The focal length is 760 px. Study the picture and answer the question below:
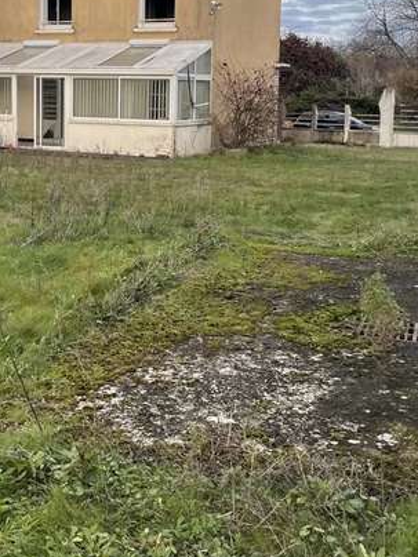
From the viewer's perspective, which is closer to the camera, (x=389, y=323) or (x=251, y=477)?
(x=251, y=477)

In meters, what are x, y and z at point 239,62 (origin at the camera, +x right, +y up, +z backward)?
(0.92, 6.41, -22.04)

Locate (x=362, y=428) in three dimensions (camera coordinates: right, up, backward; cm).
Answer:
(69, -67, -366)

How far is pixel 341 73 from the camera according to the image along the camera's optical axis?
32.1 metres

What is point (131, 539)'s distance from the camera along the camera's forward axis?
269cm

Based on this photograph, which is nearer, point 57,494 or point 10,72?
point 57,494

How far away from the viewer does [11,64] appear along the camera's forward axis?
21.1 meters

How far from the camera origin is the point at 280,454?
3328 mm

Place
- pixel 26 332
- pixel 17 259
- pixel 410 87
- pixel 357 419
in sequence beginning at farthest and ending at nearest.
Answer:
pixel 410 87 > pixel 17 259 > pixel 26 332 > pixel 357 419

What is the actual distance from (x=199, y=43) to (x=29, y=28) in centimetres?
591

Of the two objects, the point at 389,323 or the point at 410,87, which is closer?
the point at 389,323

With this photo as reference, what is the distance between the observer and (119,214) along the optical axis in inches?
354

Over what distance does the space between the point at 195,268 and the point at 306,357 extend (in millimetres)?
2225

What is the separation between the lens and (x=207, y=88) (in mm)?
20861

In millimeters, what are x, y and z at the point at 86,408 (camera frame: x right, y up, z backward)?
(-599, -624, -3752)

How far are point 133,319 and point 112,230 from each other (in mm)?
3057

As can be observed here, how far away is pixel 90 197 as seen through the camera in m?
10.4

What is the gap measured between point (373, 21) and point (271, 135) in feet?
75.6

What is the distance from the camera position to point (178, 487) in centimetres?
300

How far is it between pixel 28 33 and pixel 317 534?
22423mm

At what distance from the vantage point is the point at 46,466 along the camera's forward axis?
10.2 feet

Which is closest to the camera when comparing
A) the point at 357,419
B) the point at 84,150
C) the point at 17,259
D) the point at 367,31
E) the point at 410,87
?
the point at 357,419

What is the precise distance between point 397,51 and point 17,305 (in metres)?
40.4
